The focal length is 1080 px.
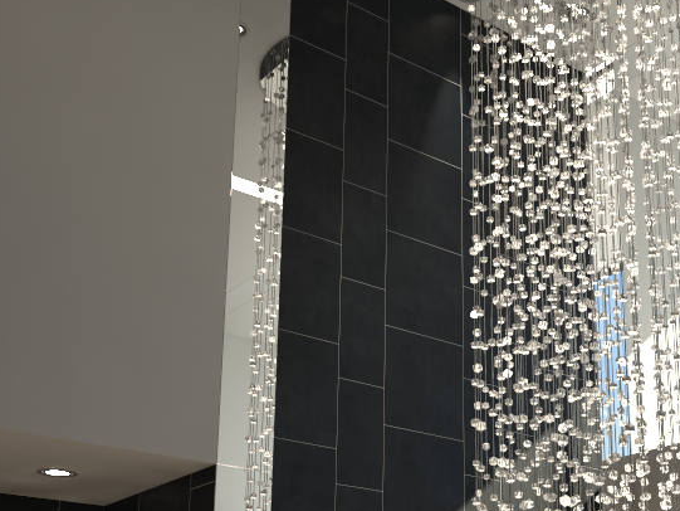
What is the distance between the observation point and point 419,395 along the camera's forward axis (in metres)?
5.83

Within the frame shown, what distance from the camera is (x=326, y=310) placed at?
223 inches

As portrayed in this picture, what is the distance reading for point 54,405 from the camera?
184 inches

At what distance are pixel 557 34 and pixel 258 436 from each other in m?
2.62

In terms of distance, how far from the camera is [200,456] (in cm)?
497

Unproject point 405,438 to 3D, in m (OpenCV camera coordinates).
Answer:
(0.34, 0.97, 5.68)

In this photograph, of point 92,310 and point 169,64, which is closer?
point 92,310

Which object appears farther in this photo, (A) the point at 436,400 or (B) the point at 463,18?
(B) the point at 463,18

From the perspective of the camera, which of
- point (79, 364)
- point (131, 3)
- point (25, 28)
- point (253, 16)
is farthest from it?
point (253, 16)

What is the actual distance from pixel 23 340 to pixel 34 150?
88cm

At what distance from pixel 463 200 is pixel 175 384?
7.53 ft

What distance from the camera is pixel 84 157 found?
5.17m

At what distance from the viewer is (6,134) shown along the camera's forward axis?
16.4 feet

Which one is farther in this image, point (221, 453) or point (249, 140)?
point (249, 140)

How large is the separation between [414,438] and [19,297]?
2.14 m

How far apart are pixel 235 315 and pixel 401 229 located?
4.11ft

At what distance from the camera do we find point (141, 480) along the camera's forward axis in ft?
17.6

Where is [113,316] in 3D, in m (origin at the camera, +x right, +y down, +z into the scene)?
(-1.01, 0.28, 4.97)

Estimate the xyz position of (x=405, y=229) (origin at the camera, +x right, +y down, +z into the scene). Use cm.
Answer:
(37, -14, 617)

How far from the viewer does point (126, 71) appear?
5454mm

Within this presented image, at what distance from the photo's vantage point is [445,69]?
6.79m

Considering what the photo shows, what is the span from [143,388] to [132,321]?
0.31 metres

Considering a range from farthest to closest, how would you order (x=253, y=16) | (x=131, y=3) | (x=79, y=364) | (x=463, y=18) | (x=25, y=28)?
(x=463, y=18)
(x=253, y=16)
(x=131, y=3)
(x=25, y=28)
(x=79, y=364)
